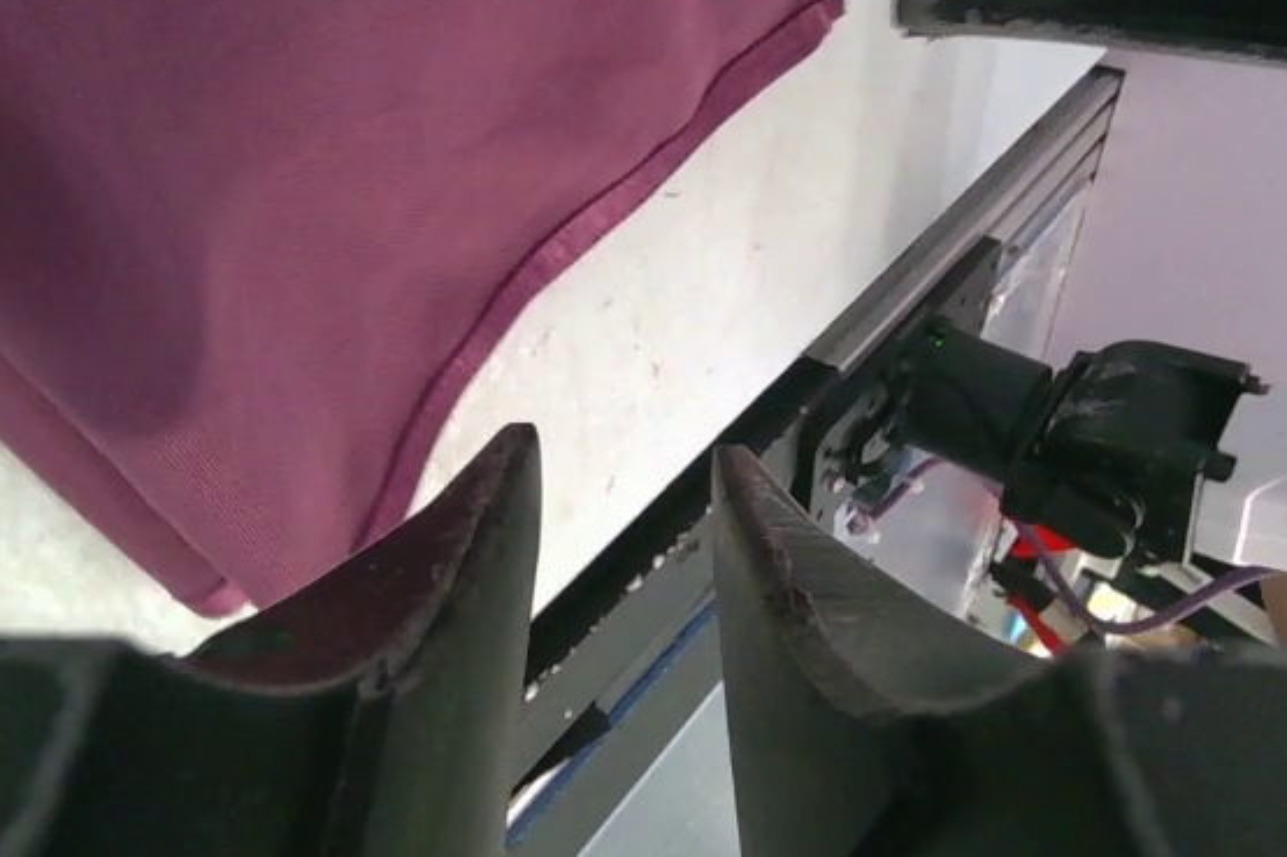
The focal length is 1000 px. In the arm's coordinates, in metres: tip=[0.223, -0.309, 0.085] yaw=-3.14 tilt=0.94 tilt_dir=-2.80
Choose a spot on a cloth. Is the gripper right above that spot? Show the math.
Cloth: pixel (189, 73)
Spot straight below the gripper: (303, 298)
Gap right in the picture ≈ -0.013 m
Gap up in the picture ≈ 0.048 m
Picture right, in the arm's axes = (cos(yaw), sin(yaw)) = (cos(-3.14), sin(-3.14)) = (-1.000, -0.002)
Picture up, in the arm's axes = (-sin(yaw), cos(yaw)) = (0.002, -1.000)
Move = gap right * picture right + gap up * picture up = -0.013 * (-1.000, -0.002) + 0.048 * (0.002, -1.000) = (0.013, -0.048) m
Goal = tip + move = (0.223, -0.309) + (0.013, -0.048) = (0.236, -0.357) m
Length of the move = sqrt(0.013^2 + (-0.048)^2) = 0.050 m
Lined up (within 0.02 m)? 0.050 >= 0.02, so no
